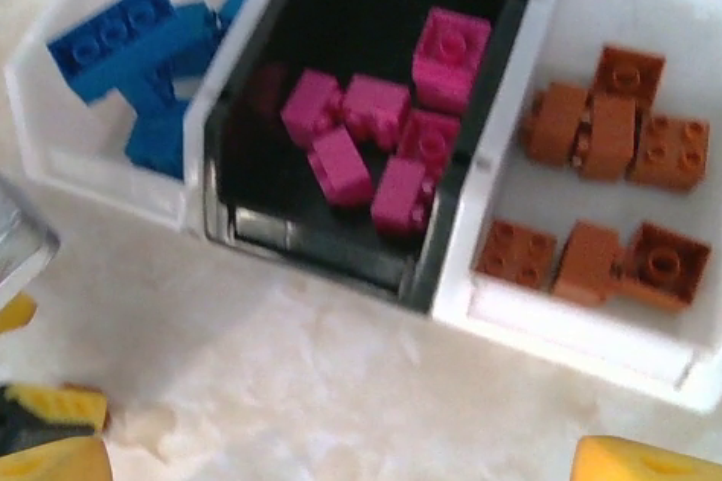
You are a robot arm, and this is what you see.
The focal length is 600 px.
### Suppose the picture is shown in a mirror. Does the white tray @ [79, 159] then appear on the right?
yes

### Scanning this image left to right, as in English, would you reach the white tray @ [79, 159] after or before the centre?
before

